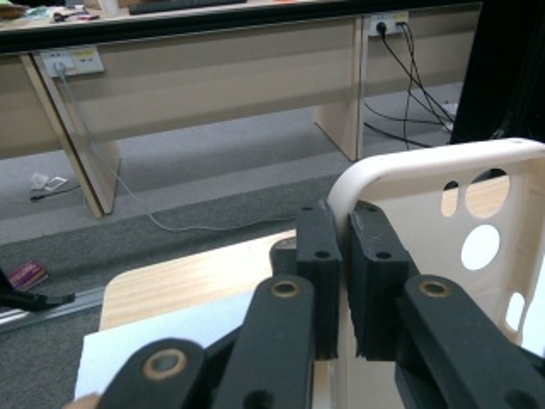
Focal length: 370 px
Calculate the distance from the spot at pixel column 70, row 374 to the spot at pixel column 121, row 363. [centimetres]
About 99.9 cm.
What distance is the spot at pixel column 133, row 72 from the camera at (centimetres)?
About 143.3 cm.
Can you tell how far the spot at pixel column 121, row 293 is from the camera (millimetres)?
About 415 mm.
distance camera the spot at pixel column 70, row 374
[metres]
About 1.129 m.
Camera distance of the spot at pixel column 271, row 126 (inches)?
About 91.8 in.
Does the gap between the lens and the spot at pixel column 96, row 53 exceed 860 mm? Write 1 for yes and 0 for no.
1
